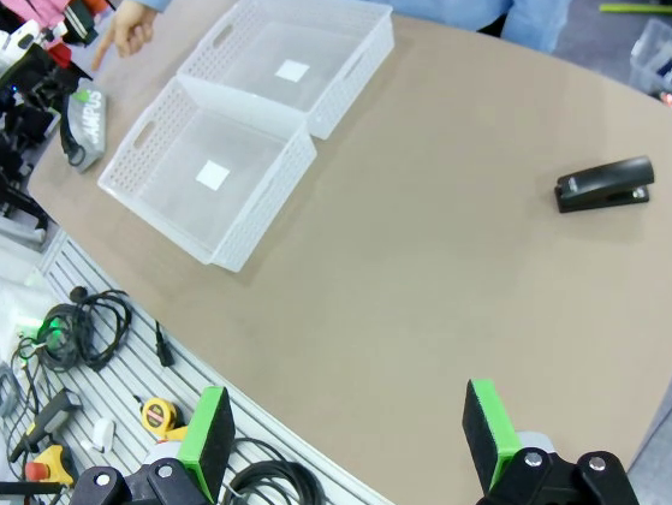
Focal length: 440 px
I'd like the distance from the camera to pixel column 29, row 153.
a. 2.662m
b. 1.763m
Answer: a.
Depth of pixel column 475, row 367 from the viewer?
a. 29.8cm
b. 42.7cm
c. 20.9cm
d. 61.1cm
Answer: b.
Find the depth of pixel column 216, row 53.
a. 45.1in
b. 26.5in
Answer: b.
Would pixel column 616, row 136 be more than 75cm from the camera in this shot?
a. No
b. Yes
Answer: a.
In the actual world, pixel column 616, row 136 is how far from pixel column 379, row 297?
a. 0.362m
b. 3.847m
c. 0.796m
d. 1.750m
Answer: a.
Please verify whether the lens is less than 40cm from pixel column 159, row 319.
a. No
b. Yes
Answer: a.
